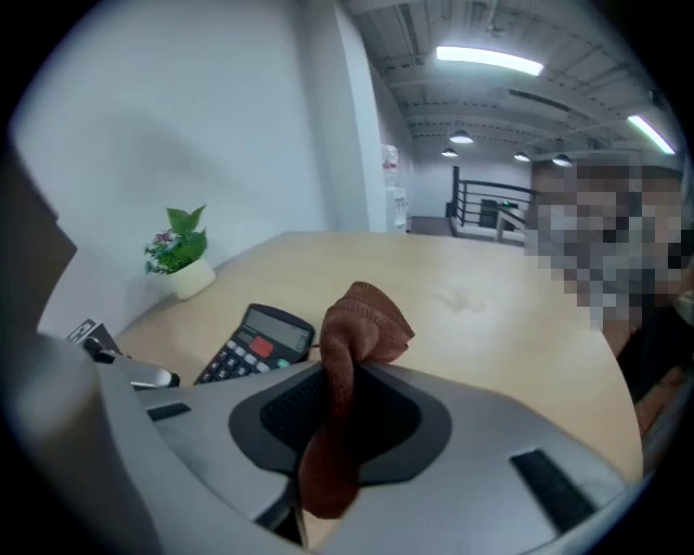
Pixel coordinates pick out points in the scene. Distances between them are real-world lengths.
The spot at (316, 314) and the spot at (268, 257): distance? Reply in plain English.
Answer: The distance of the spot at (316, 314) from the spot at (268, 257) is about 34 centimetres.
Where along the depth axis is the spot at (248, 280), counting from the camera? Reply in plain English.
Answer: The photo places the spot at (248, 280) at a depth of 38 centimetres.
I want to know how far the spot at (425, 208) is from the camera. Reply in plain English.
Answer: The distance from the camera to the spot at (425, 208) is 563 centimetres.
Say the depth of the spot at (268, 257). Reply in plain English.
Answer: The depth of the spot at (268, 257) is 50 centimetres.
Find the distance between the spot at (463, 330) and the camera. Reply in plain English.
Answer: The photo places the spot at (463, 330) at a depth of 19 centimetres.
Estimate the camera's range to the spot at (316, 314). Reply in plain English.
Answer: Measured from the camera, the spot at (316, 314) is 25 centimetres away.
